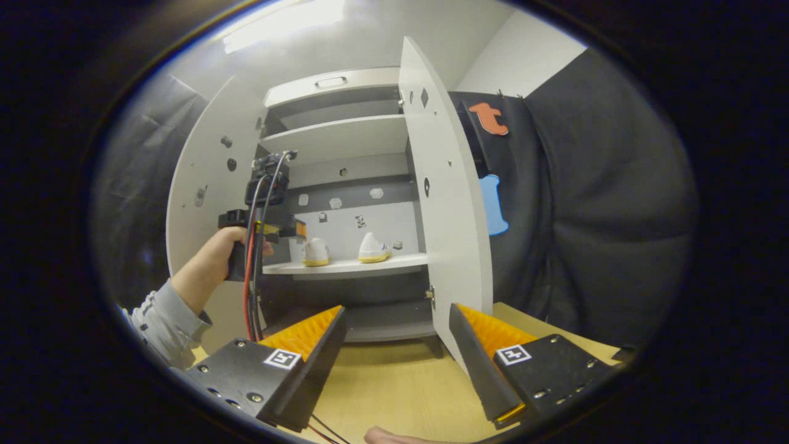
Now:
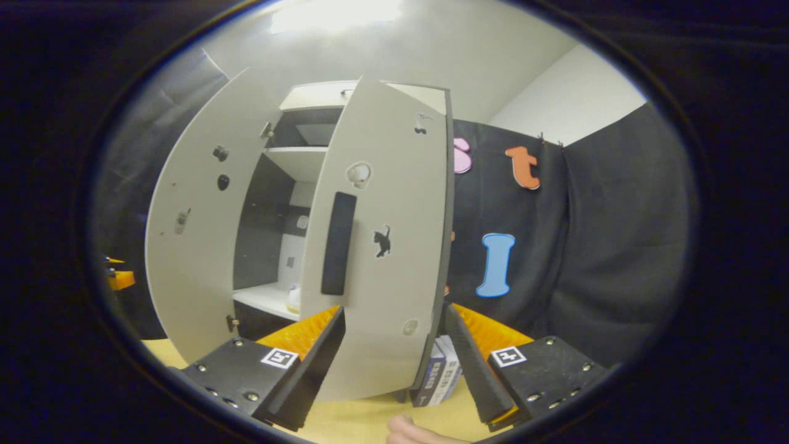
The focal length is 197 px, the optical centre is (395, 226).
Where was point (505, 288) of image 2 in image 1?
[505, 225]
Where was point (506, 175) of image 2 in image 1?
[476, 127]
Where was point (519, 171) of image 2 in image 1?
[486, 122]
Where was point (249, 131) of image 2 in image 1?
[245, 124]
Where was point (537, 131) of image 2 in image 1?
[495, 89]
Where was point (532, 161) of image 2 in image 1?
[496, 113]
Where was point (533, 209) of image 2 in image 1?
[508, 151]
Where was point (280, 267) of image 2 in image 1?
[292, 245]
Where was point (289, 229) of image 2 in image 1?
[293, 207]
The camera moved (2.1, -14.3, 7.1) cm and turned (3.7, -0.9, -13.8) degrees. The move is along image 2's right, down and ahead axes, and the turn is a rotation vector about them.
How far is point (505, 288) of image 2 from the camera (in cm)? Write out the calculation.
Match in image 1: (505, 225)
Lens distortion: too large to triangulate
Estimated depth ≈ 73.6 cm
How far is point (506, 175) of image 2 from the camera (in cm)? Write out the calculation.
Match in image 1: (476, 127)
Lens distortion: too large to triangulate
Estimated depth ≈ 83.6 cm
